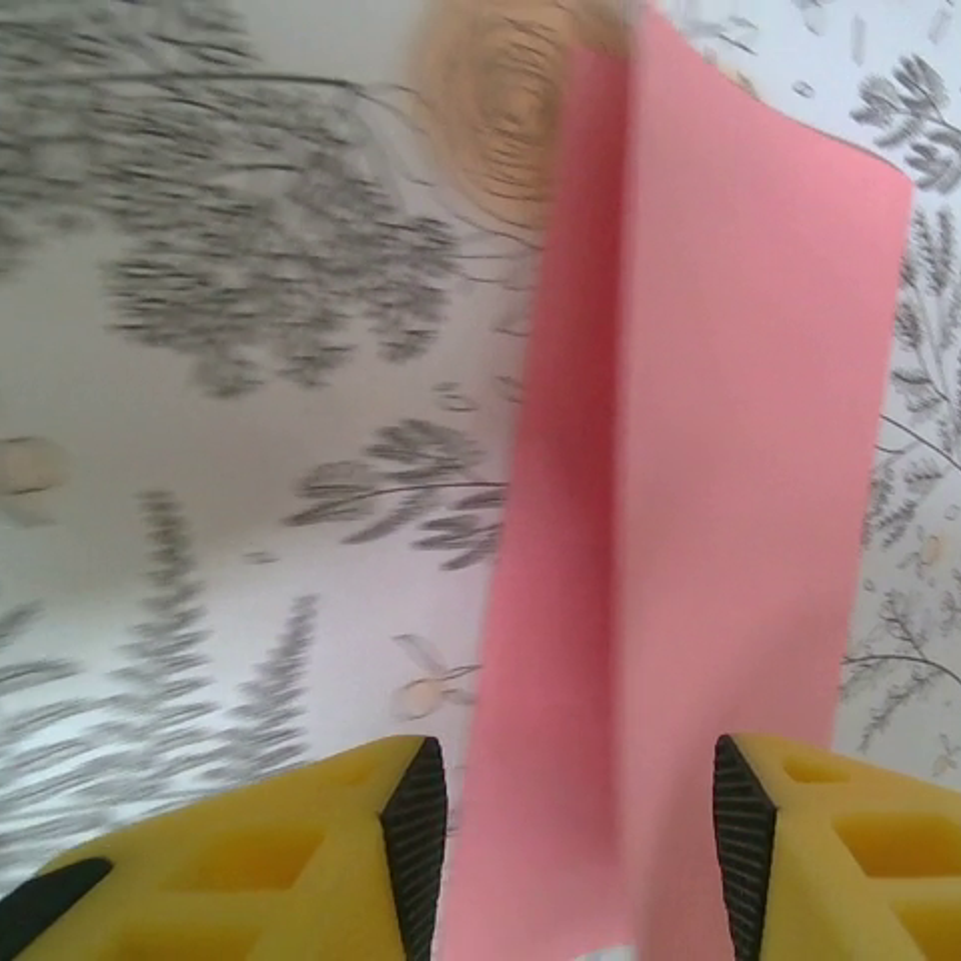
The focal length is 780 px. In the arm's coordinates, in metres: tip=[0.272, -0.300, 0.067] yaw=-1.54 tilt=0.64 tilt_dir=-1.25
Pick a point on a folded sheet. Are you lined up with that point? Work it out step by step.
Folded sheet: pixel (719, 401)
Where the gripper would land if lowered straight down: (399, 614)
Offset right in the picture ≈ 0.073 m
Offset up in the picture ≈ 0.029 m
Picture right, in the arm's axes = (cos(yaw), sin(yaw)) = (cos(-1.54), sin(-1.54)) = (0.031, -1.000)
Picture up, in the arm's axes = (-sin(yaw), cos(yaw)) = (1.000, 0.031)
Move = offset right * picture right + offset up * picture up = 0.073 * (0.031, -1.000) + 0.029 * (1.000, 0.031) = (0.031, -0.072) m
Target = tip + move = (0.272, -0.300) + (0.031, -0.072) = (0.303, -0.372) m
Distance to move = sqrt(0.031^2 + (-0.072)^2) = 0.078 m
Lined up (within 0.02 m)? 0.078 >= 0.02, so no
